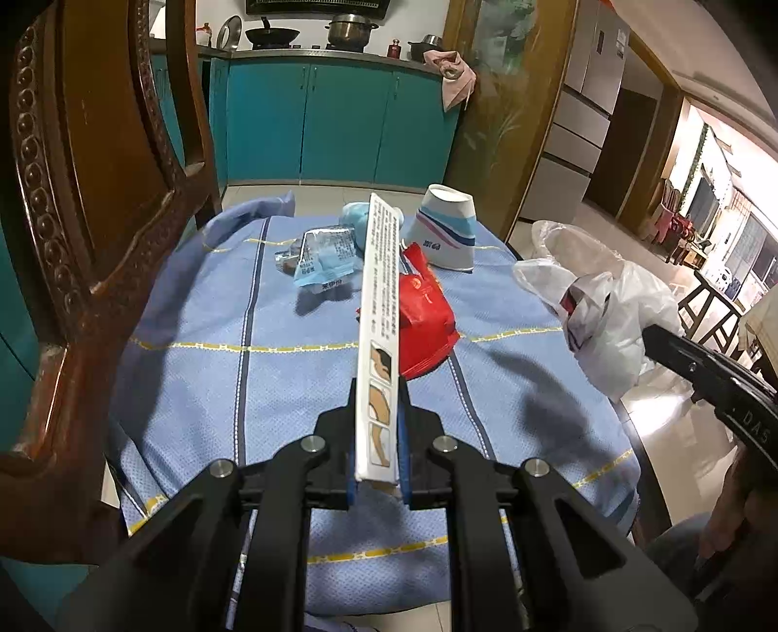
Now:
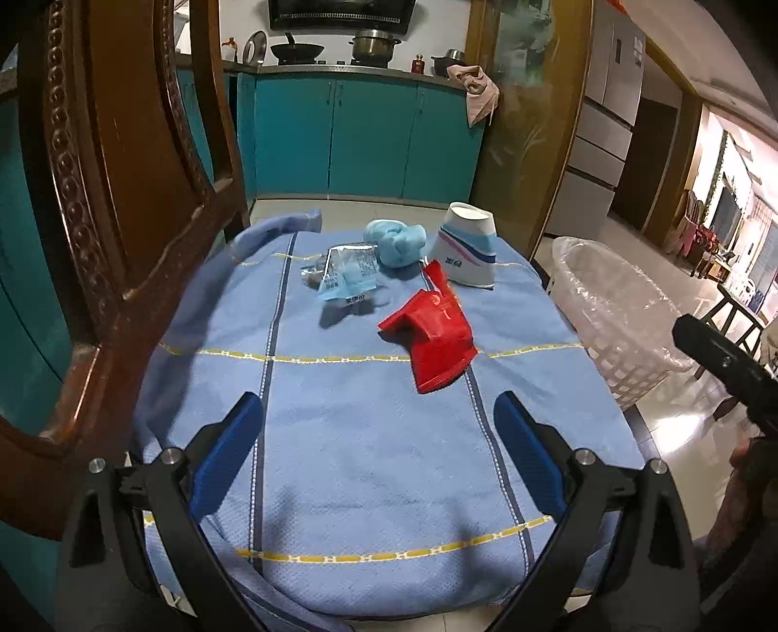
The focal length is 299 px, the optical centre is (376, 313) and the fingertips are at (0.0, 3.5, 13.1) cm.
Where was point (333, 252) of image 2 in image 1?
[308, 236]
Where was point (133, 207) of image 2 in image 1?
[100, 194]
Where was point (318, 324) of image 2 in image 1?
[294, 311]
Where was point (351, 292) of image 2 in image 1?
[328, 277]
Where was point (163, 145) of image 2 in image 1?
[132, 126]
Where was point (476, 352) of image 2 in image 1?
[458, 337]
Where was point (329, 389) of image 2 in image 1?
[309, 380]
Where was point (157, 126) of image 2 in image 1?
[127, 107]
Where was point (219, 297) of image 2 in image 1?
[190, 287]
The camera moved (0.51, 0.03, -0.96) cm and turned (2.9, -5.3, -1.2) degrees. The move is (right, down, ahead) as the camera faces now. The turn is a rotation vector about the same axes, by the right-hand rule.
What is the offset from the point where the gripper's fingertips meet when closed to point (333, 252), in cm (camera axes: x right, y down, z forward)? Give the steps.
In image 1: (308, 236)
Lens distortion: small
With the camera's turn undone = (308, 236) rotated by (-2.9, 5.3, 1.2) degrees = (339, 252)
Parallax in x = 339 - 333 = 6 px, too small to triangulate
Estimated depth ≈ 27.8 cm
Right of the camera ≈ -4.1 cm
Down from the camera ≈ -5.8 cm
Offset = (right, down, depth) - fingertips = (-4.1, -5.8, 27.8) - (0.0, 3.5, 13.1) = (-4.1, -9.3, 14.7) cm
Is that point where the fingertips would close? no
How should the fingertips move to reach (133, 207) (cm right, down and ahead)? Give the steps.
In image 1: (100, 194)
Lens distortion: too large to triangulate
Estimated depth ≈ 13.7 cm
Right of the camera ≈ -15.9 cm
Down from the camera ≈ -6.9 cm
Offset = (right, down, depth) - fingertips = (-15.9, -6.9, 13.7) - (0.0, 3.5, 13.1) = (-15.9, -10.4, 0.6) cm
Is that point where the fingertips would close? no
